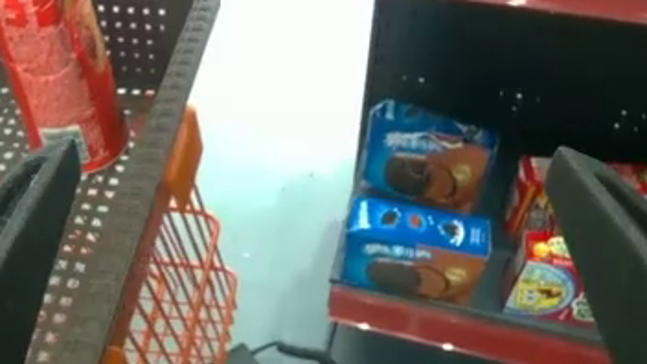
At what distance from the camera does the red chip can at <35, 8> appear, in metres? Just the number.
0.269

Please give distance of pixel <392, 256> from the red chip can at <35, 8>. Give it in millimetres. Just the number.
399

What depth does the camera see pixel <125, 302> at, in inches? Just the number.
9.4

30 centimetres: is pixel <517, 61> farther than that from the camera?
Yes.

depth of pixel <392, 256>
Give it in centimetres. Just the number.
58.0

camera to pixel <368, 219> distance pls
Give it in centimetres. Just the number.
57.7

